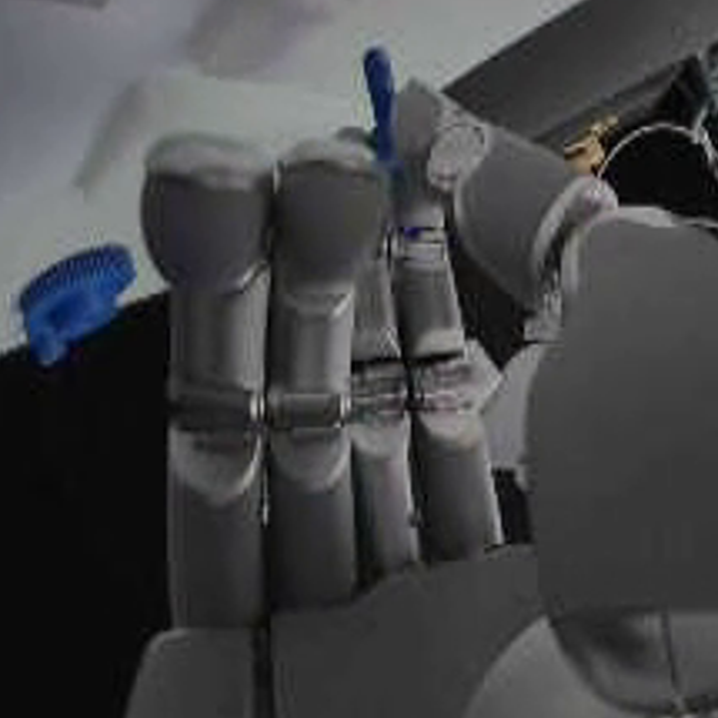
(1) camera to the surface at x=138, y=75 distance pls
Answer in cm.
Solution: Maybe 11.1 cm.
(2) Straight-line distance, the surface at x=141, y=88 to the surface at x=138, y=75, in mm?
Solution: It comes to 7 mm.
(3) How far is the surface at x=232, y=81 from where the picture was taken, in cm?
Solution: 13.7 cm or so.
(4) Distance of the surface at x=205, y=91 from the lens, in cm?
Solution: The depth is 13.5 cm.
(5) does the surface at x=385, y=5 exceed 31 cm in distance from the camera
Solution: Nope
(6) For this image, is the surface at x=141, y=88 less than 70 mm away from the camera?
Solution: Nope
